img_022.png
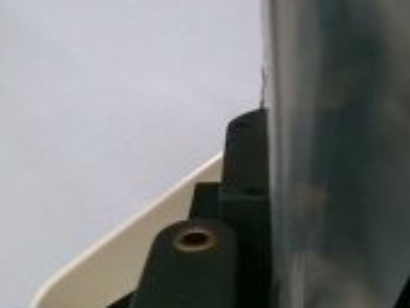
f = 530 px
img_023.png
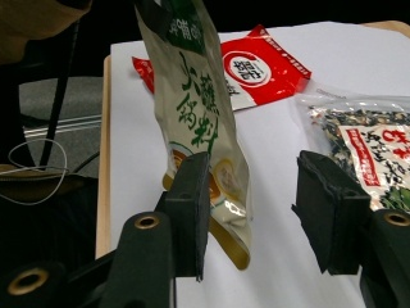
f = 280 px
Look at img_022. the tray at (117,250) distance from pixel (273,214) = 0.159 metres
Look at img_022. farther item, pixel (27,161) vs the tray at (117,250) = pixel (27,161)
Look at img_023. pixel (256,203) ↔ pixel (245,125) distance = 0.106 metres
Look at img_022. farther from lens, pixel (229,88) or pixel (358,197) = pixel (229,88)
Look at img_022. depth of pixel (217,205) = 0.093 metres
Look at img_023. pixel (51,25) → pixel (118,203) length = 0.180 metres
